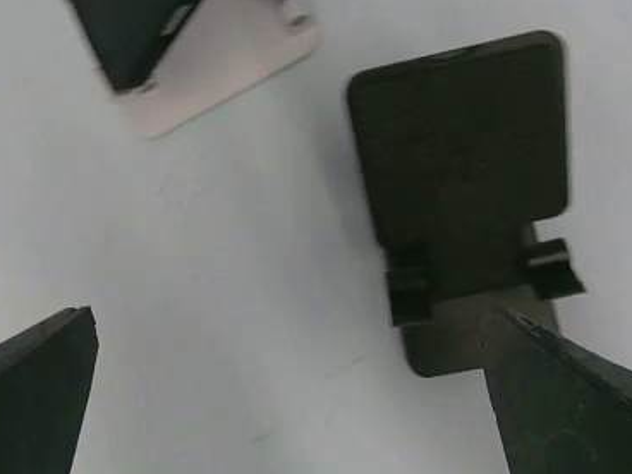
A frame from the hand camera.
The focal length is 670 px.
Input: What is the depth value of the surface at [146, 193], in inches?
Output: roughly 13.8 inches
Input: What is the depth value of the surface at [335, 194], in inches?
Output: roughly 13.2 inches
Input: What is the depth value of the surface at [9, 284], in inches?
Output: roughly 14.0 inches
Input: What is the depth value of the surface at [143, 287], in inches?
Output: roughly 13.6 inches
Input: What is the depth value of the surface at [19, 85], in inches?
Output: roughly 14.5 inches
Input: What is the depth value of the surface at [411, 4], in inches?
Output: roughly 13.4 inches
